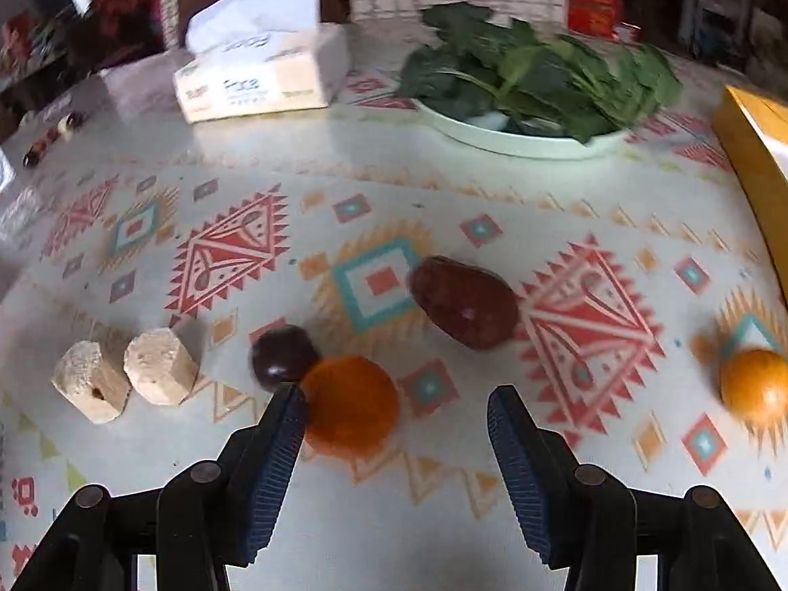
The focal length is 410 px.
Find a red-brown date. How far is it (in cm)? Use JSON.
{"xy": [464, 300], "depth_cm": 14.5}
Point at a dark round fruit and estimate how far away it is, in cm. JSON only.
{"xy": [285, 355], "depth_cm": 14.2}
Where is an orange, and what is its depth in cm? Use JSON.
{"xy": [350, 405], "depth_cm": 12.0}
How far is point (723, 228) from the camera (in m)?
0.187
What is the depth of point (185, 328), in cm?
18.3
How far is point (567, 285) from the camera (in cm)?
17.5
